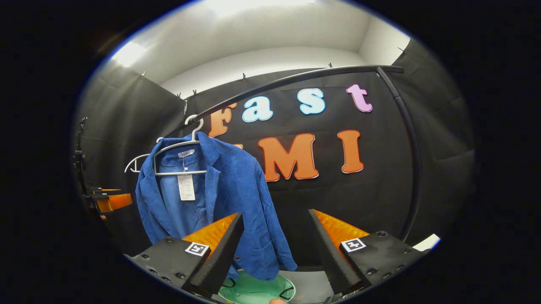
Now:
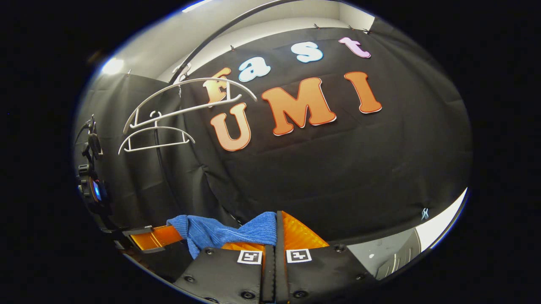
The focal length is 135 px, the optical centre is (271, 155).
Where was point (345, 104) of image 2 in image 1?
[330, 163]
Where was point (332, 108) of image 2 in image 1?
[317, 166]
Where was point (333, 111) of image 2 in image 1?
[317, 169]
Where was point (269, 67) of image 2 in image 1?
[271, 112]
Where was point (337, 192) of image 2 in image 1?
[306, 232]
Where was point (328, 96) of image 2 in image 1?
[316, 153]
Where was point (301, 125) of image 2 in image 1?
[287, 177]
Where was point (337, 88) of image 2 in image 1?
[326, 147]
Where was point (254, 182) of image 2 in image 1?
hidden
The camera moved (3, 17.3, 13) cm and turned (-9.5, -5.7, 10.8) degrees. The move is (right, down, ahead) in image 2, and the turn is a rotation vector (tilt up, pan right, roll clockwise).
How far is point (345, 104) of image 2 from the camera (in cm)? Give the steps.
In image 1: (330, 163)
Lens distortion: too large to triangulate
Depth by eye ≈ 62.3 cm
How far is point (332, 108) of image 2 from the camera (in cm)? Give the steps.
In image 1: (317, 166)
Lens distortion: too large to triangulate
Depth by eye ≈ 65.4 cm
